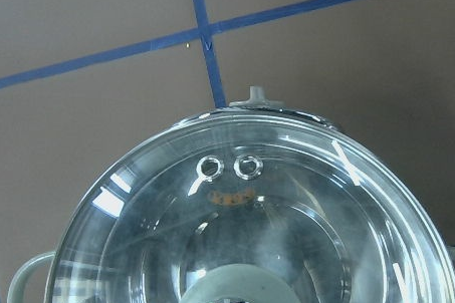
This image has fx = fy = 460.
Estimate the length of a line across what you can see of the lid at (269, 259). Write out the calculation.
Actual size: about 23.0 cm
Edges: (55, 259), (448, 259)
Size in pixels = 448 - 55 = 393 px
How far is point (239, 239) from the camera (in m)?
0.34
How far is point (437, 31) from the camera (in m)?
0.40
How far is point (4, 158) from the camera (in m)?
0.42
